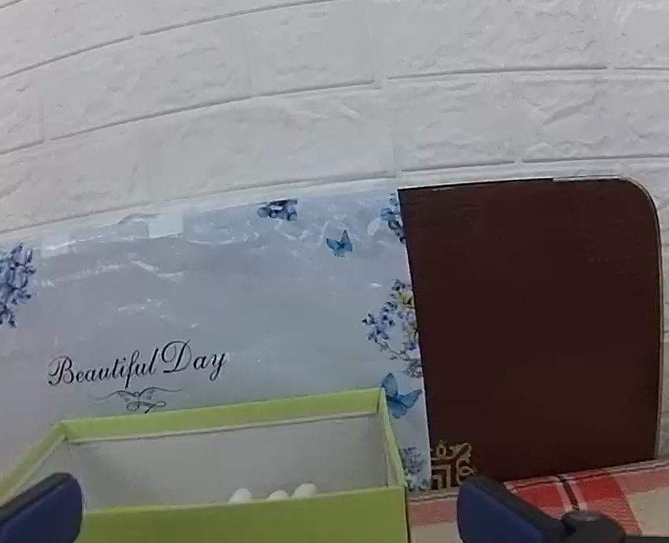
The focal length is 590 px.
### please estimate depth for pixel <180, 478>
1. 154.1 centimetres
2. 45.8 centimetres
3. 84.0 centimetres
2

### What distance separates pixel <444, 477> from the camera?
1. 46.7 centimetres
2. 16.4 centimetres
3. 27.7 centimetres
1

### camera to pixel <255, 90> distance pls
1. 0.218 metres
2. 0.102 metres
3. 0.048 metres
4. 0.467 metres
4

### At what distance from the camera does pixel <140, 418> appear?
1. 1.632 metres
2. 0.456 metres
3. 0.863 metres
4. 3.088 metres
2

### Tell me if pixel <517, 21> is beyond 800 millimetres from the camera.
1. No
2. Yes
1

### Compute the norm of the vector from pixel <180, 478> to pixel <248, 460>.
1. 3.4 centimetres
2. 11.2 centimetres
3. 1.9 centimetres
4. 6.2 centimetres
4

